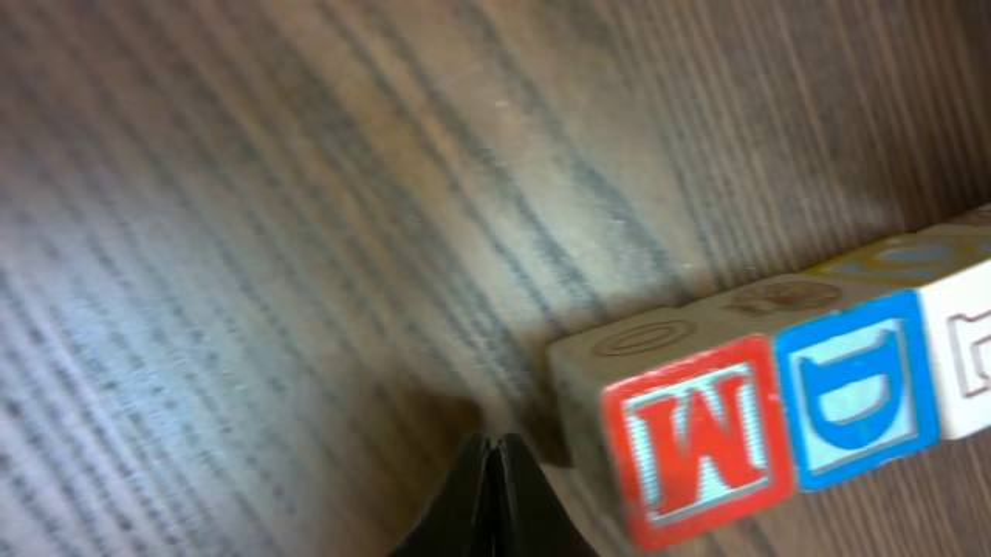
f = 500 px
In the plane perpendicular to the gripper's axis, the tool must move to align with the cream-faced block at pixel (934, 263) by 0.085 metres right and 0.034 metres up.
To point right at the blue-topped block at pixel (852, 356), the image-frame shift for the gripper is up.
Taken left-right from the claw, the blue-topped block at pixel (852, 356) is located 0.062 metres right.
Measured from the camera, the blue-topped block at pixel (852, 356) is 0.084 metres away.
